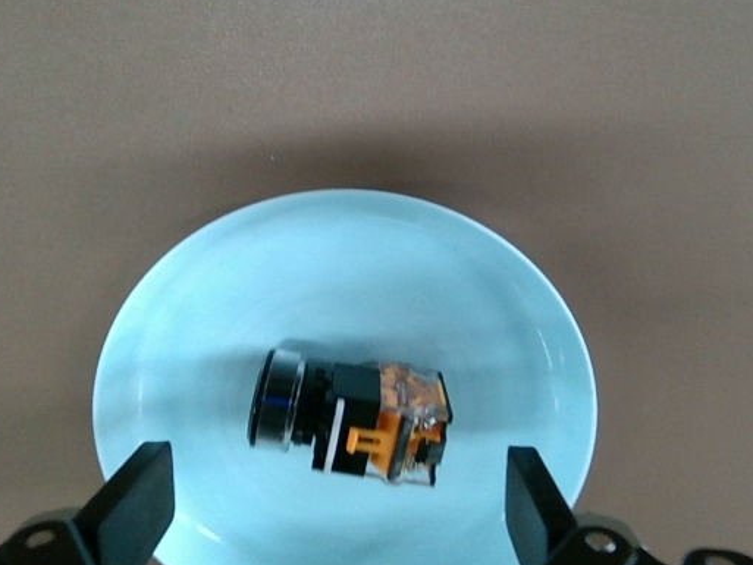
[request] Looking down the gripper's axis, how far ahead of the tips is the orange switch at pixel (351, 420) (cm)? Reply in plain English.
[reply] Approximately 2.4 cm.
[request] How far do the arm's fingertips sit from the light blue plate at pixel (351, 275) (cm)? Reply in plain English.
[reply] Approximately 6.8 cm.
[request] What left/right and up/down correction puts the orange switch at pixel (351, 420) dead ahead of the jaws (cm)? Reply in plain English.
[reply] Correction is 0.1 cm to the right and 0.2 cm up.
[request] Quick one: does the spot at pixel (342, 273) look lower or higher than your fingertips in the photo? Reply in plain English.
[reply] In the photo, the spot at pixel (342, 273) appears higher than the fingertips.
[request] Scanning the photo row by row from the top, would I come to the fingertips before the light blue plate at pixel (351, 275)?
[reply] No.
